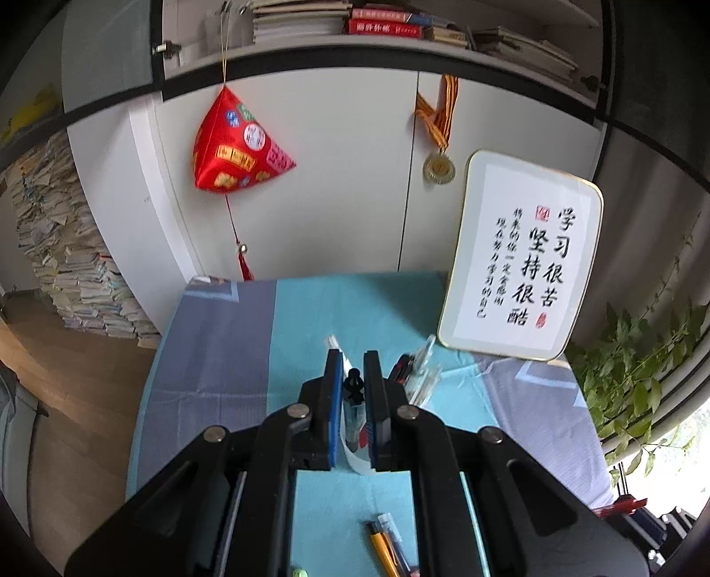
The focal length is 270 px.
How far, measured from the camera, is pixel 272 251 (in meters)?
0.624

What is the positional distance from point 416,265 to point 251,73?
58.5 centimetres

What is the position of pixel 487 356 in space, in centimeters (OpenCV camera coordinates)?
(16.9, 8.6, 31.7)

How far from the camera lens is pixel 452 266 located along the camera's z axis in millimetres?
296

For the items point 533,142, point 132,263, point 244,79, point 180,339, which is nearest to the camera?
point 180,339

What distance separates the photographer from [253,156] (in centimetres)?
37.8

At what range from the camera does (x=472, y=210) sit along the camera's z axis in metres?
0.270

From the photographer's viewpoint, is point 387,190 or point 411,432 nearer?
point 411,432

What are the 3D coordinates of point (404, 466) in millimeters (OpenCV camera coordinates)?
(14, 53, 69)

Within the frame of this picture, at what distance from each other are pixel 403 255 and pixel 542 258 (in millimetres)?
411

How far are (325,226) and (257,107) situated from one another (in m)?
0.299

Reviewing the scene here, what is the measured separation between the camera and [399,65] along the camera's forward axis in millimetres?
361

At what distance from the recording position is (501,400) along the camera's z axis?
0.273 m

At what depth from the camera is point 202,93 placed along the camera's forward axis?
13.72 inches

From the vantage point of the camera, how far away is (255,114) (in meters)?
0.398

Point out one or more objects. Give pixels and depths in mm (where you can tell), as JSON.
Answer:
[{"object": "medal", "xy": [439, 168], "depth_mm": 498}, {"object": "white cabinet", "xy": [333, 177], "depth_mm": 510}, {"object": "orange pen", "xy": [383, 552]}]

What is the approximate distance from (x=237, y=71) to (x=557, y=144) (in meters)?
0.701

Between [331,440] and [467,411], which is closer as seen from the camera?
[331,440]
